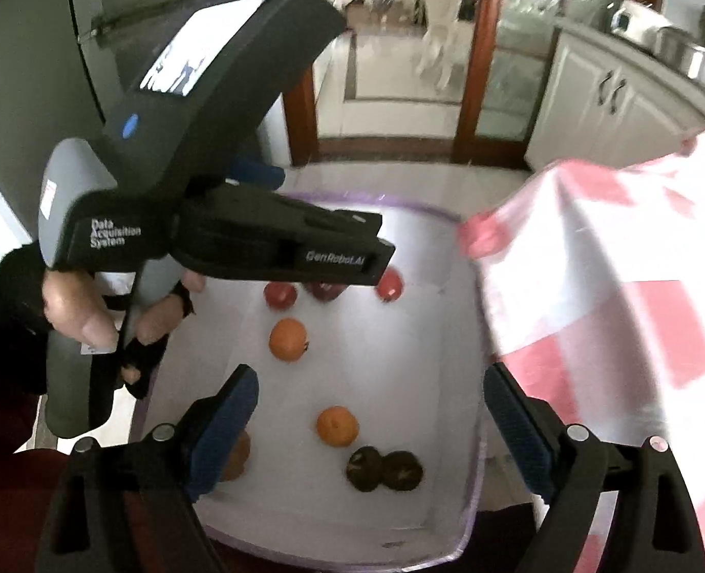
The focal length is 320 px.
Query: Please determine how far apart the spot at pixel (514,437) and the spot at pixel (260,298) are. Answer in cm. Digits only.
Result: 33.8
Query: Please determine how far apart the spot at pixel (382,473) and the spot at pixel (283,102) are. Answer in cm. Digits only.
Result: 130.8
Query: Please determine how far apart the spot at pixel (460,280) and the spot at pixel (387,319) are. Answer in cm. Digits only.
Result: 10.5
Query: Compute the depth of the spot at pixel (583,332) in camera coordinates. Answer in cm. Digits only.
Result: 12.3
Query: At what distance from the camera does the spot at pixel (514,437) appear, in cm? Digits only.
Result: 7.8
Query: Looking at this photo, what's the depth of the spot at pixel (283,102), in cm? Digits only.
Result: 111.8
Query: The spot at pixel (387,319) is how far from the camera, in cm? Digits only.
Result: 35.0
Query: How far back from the lens is the spot at pixel (382,473), in cm? Digits only.
Result: 25.0
